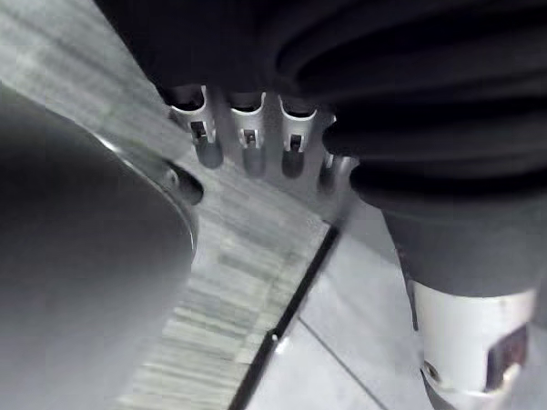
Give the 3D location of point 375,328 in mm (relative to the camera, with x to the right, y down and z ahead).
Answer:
(212, 257, 555)

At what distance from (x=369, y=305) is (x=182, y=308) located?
41.7 centimetres

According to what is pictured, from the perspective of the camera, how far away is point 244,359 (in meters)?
0.692

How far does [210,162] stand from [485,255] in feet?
0.454

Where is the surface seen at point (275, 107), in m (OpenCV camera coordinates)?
(0.001, -0.050, 0.143)

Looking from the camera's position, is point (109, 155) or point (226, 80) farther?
point (109, 155)

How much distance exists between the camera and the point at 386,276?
1.944 ft

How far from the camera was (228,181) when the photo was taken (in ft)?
2.023

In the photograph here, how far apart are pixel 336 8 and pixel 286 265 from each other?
67.9 centimetres

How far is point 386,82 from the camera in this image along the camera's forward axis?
5.4 centimetres

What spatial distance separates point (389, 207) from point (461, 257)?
22 millimetres

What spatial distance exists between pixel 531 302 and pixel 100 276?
0.183 m

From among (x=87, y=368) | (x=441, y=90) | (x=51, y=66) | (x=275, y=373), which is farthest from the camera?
(x=275, y=373)

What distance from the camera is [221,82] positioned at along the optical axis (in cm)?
8.3

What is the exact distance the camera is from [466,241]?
0.201 ft

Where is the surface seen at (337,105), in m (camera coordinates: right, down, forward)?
(0.016, -0.025, 0.069)

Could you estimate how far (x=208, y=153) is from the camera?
5.86 inches

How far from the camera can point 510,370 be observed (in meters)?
0.122

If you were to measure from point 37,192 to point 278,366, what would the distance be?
757mm

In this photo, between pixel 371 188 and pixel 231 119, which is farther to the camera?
pixel 231 119

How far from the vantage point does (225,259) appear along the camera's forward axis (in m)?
0.637

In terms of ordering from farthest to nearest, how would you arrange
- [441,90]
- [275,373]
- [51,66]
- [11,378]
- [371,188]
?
[275,373] > [51,66] > [11,378] > [371,188] > [441,90]

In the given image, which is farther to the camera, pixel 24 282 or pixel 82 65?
pixel 82 65
